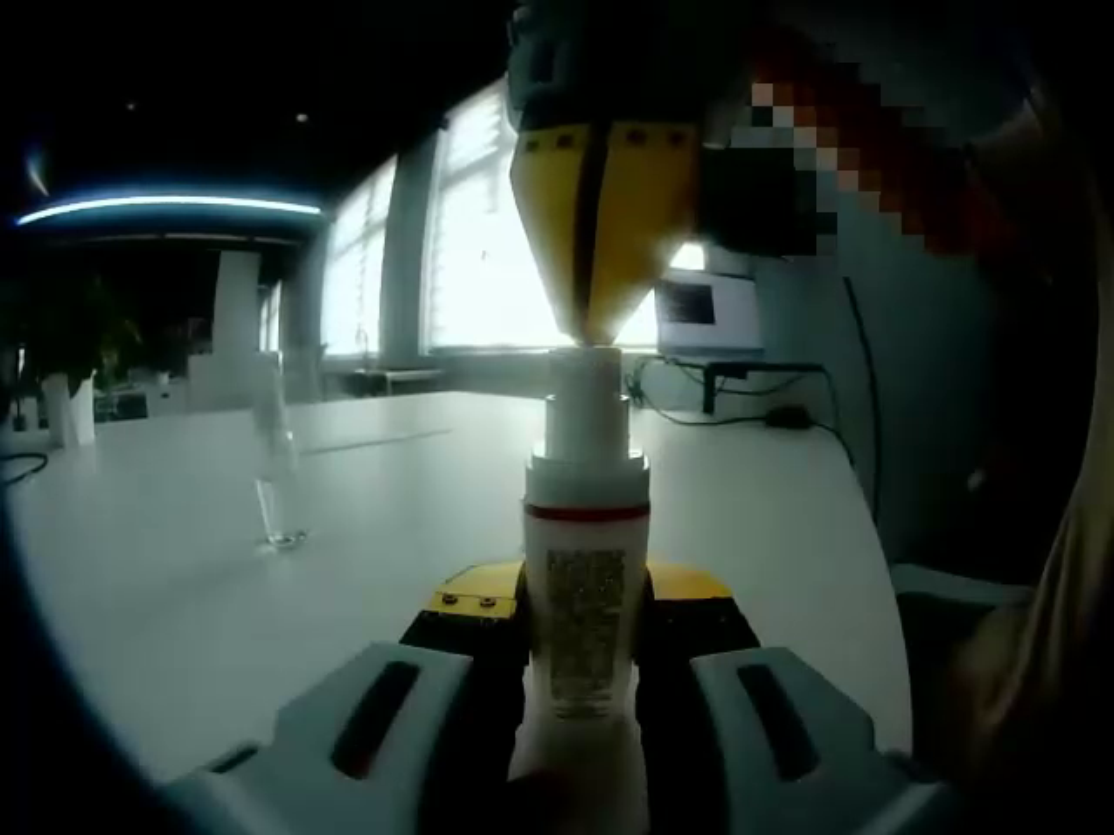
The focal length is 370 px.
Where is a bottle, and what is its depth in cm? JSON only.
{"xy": [585, 505], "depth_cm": 7.4}
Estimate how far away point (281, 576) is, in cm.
13.5
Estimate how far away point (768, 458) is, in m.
0.384
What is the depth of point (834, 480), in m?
0.282
